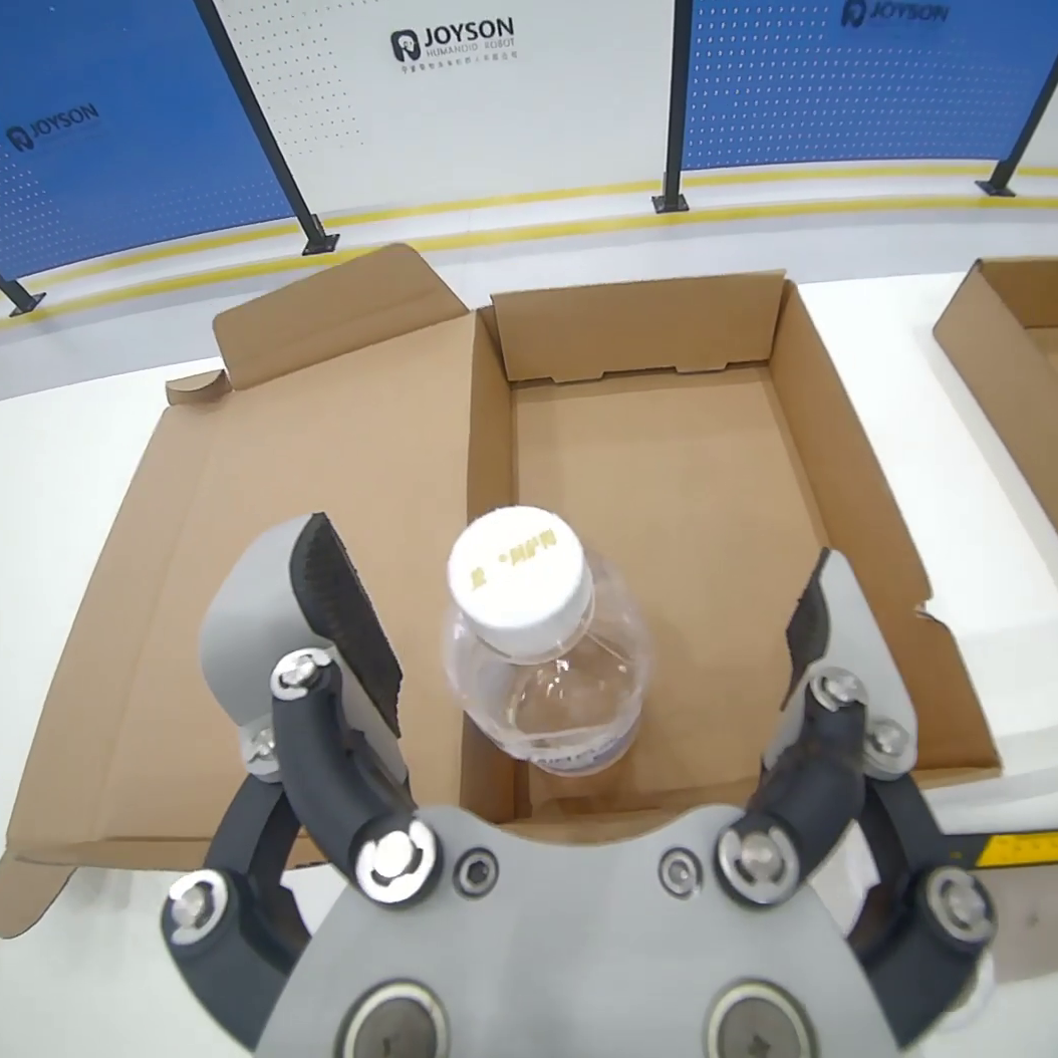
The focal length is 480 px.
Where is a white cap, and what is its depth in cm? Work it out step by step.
Pixel: (520, 579)
Edges: (480, 518), (563, 642)
Apparent size = √((563 - 480)² + (642 - 518)²) = 149 px
True size ≈ 3.2 cm
Depth = focal length × true size / apparent size = 480 × 3.2 / 149 = 10.3 cm
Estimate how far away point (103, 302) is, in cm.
190.3
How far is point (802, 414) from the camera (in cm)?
32.4
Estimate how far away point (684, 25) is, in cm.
147.7
